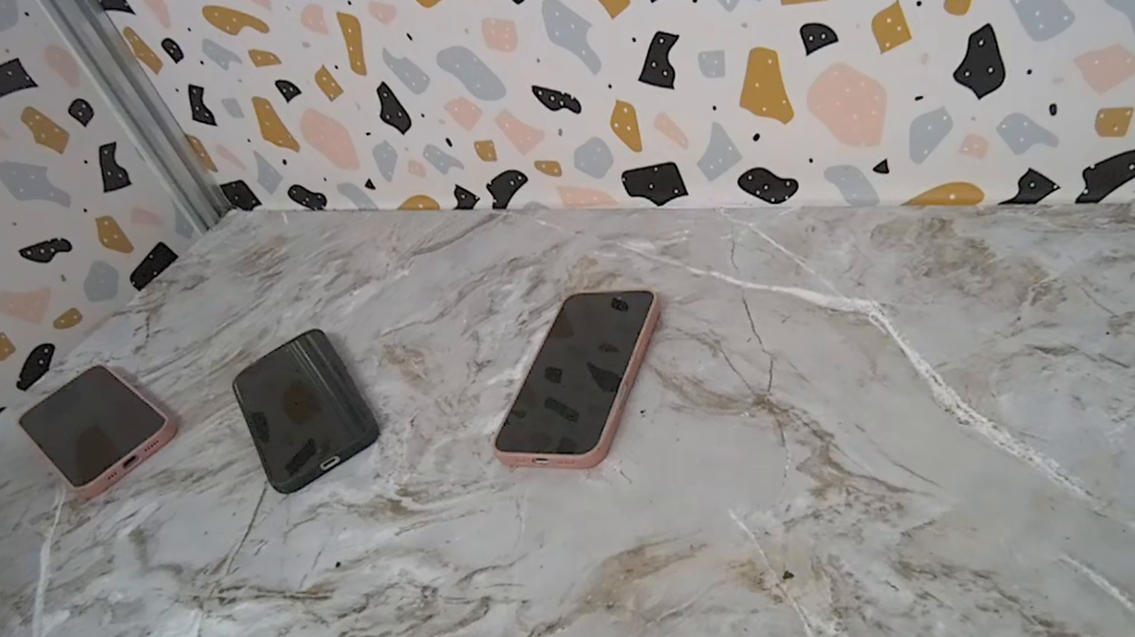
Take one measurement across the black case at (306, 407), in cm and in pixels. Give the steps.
Real size ≈ 7.7 cm
Edge pixels: (251, 438), (354, 381)
Size in the image = √((354 − 251)² + (438 − 381)²) = 118 px
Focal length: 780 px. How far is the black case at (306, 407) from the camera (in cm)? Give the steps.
Distance from the camera = focal length × real size / size in the image = 780 × 7.7 / 118 = 50.9 cm
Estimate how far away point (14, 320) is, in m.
0.718
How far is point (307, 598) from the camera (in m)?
0.438
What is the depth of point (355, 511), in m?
0.478
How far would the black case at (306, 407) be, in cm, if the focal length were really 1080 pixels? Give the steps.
Distance from the camera = focal length × real size / size in the image = 1080 × 7.7 / 118 = 70.5 cm
